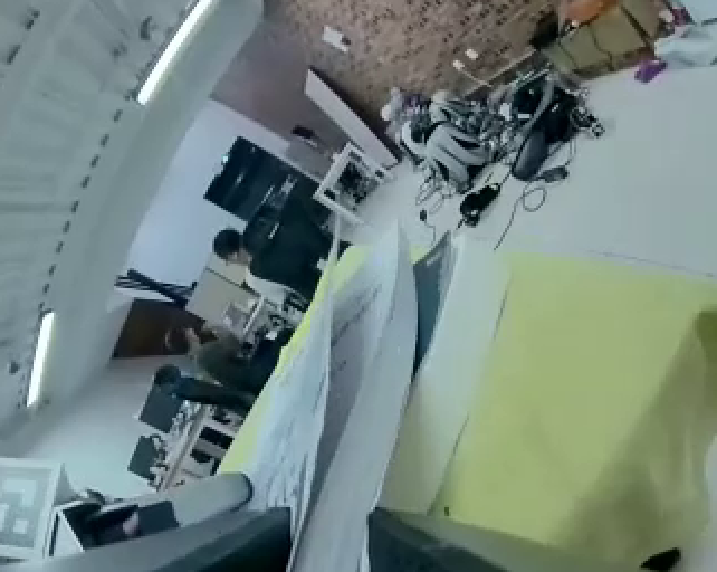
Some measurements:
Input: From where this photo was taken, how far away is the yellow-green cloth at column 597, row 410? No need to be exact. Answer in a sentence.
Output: The depth is 11 cm.
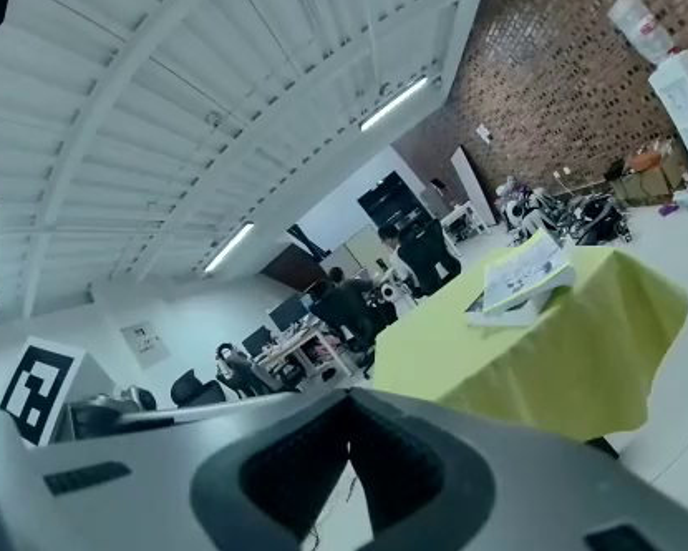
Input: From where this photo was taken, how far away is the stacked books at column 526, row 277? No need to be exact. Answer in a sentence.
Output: The depth is 44 cm.
